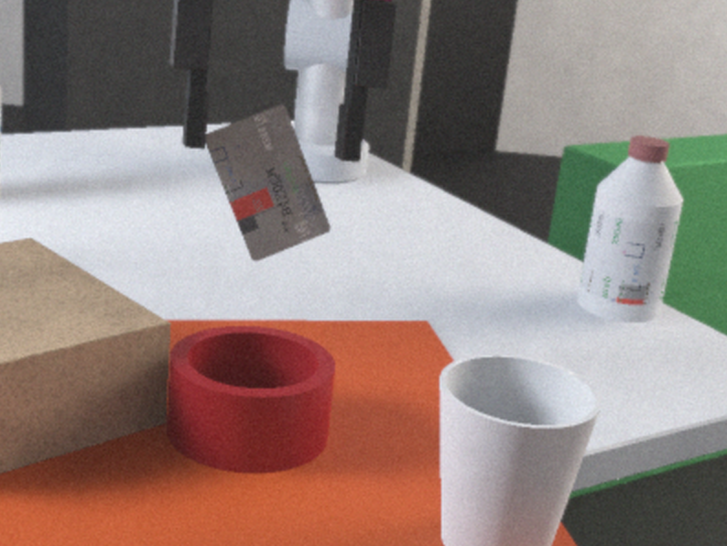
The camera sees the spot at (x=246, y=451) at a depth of 0.673 m.
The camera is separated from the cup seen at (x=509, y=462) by 0.580 m.
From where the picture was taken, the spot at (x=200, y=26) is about 0.710 m away.
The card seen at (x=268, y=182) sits 0.754 m from the camera.
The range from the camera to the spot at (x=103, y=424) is 0.688 m.
